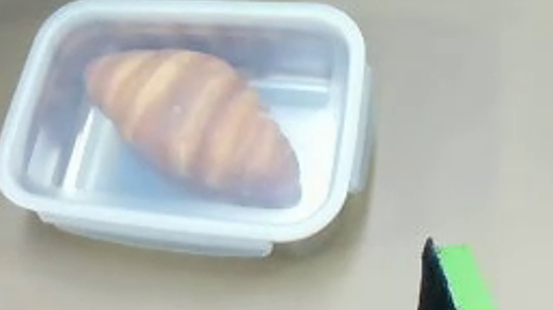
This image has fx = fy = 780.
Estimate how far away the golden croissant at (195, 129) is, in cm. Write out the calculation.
Real size ≈ 6.8 cm
Endpoints: (158, 167), (245, 80)
Apparent size = √((245 - 158)² + (167 - 80)²) = 123 px
Distance from the camera = focal length · real size / apparent size = 780 · 6.8 / 123 = 43.1 cm
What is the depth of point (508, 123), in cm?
41.5
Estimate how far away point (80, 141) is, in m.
0.464
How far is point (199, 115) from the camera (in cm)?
41.8
